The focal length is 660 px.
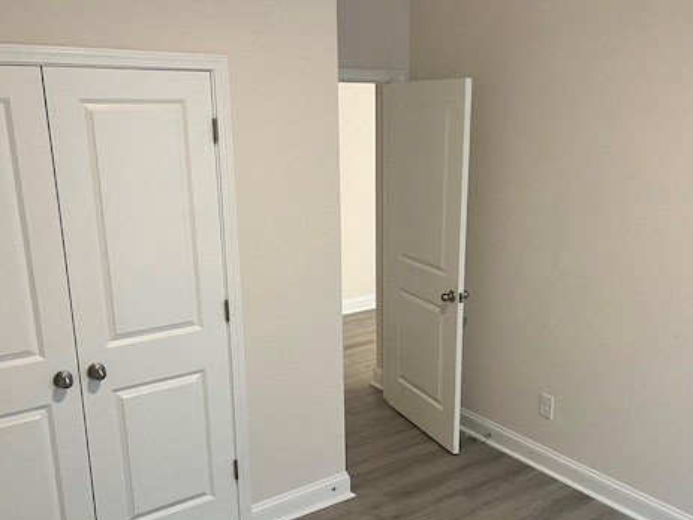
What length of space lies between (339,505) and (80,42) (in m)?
2.26

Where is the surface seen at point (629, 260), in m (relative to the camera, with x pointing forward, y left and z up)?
(2.88, -1.26, 0.00)

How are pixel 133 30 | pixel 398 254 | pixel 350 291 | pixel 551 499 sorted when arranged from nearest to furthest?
pixel 133 30, pixel 551 499, pixel 398 254, pixel 350 291

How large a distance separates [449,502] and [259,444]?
38.7 inches

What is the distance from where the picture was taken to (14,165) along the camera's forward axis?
7.46 ft

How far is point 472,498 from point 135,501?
1.57 m

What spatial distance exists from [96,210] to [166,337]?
0.56 m

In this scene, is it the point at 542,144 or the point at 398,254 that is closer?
the point at 542,144

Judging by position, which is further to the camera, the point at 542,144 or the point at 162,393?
the point at 542,144

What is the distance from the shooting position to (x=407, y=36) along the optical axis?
398 centimetres

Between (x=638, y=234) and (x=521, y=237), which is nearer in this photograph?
(x=638, y=234)

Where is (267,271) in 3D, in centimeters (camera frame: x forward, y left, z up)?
(283, 33, -5)

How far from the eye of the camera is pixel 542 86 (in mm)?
3219

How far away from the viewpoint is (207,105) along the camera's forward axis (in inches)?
102

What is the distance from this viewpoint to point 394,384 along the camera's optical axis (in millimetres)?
4202

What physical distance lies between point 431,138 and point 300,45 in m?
1.03

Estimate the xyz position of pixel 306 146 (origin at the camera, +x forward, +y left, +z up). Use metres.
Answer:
(2.85, 0.17, 0.48)

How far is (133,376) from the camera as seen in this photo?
2.60m

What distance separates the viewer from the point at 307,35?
9.16 feet

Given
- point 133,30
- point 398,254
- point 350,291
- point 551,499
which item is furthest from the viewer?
point 350,291

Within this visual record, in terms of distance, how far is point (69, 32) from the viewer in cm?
232

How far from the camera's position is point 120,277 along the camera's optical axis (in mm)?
2510

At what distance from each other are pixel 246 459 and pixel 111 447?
587 mm
